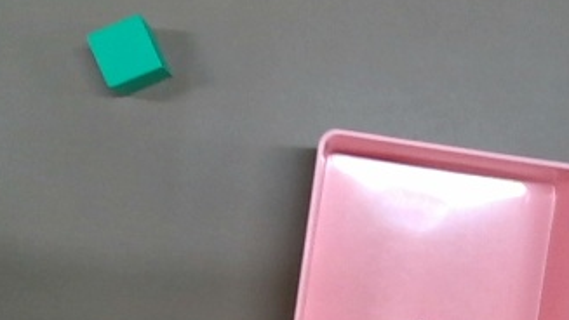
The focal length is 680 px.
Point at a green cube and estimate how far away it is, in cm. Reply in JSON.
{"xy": [126, 51], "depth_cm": 56.1}
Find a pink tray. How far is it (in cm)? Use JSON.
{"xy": [455, 260], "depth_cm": 62.7}
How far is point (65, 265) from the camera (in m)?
0.614
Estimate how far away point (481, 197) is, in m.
0.625
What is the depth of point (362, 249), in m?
0.623
